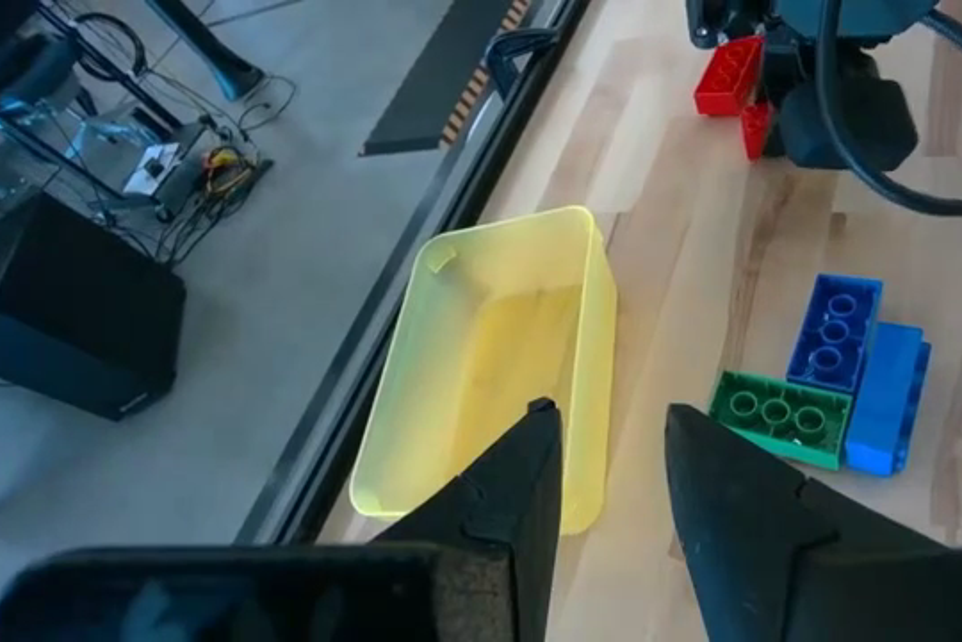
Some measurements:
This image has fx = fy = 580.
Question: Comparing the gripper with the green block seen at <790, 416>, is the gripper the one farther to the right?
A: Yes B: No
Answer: B

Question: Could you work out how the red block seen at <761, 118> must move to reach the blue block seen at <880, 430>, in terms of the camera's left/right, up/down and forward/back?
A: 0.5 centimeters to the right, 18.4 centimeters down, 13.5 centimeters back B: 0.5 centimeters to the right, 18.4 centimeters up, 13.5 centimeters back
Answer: A

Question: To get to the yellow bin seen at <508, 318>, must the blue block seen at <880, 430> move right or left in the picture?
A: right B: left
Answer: B

